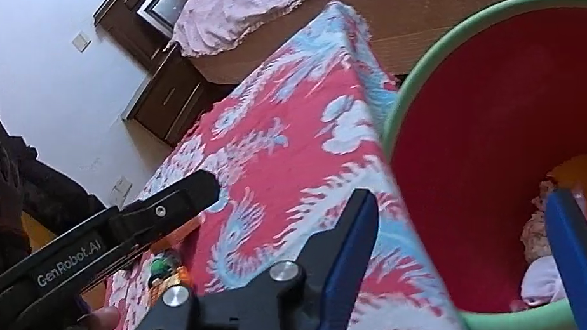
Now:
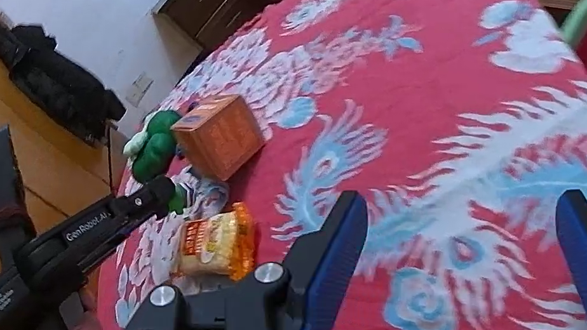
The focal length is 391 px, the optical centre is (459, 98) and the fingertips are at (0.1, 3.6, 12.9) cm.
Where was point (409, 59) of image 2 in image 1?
[280, 153]
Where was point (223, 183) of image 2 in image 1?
[175, 257]
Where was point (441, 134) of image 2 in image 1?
[291, 205]
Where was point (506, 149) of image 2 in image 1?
[322, 211]
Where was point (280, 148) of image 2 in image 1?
[209, 228]
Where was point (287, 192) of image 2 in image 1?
[213, 258]
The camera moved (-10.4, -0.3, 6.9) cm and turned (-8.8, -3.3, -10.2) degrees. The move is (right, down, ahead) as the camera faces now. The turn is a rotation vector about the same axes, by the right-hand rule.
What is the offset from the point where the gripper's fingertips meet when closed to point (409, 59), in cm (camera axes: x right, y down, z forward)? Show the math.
In image 1: (280, 153)
Lens distortion: too large to triangulate
Estimated depth ~ 24.7 cm
Right of the camera = (x - centre x) * depth / focal length = (409 - 459) * 24.7 / 391 = -3.2 cm
Down from the camera = (y - centre y) * depth / focal length = (59 - 98) * 24.7 / 391 = -2.5 cm
From the fingertips = (right, down, depth) - fingertips = (-3.2, -2.5, 24.7) - (0.1, 3.6, 12.9) = (-3.3, -6.1, 11.8) cm
Between the fingers? no
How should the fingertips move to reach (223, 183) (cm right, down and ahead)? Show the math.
In image 1: (175, 257)
Lens distortion: too large to triangulate
Estimated depth ~ 24.5 cm
Right of the camera ~ -17.4 cm
Down from the camera ~ 6.3 cm
From the fingertips = (right, down, depth) - fingertips = (-17.4, 6.3, 24.5) - (0.1, 3.6, 12.9) = (-17.5, 2.7, 11.6) cm
Between the fingers? no
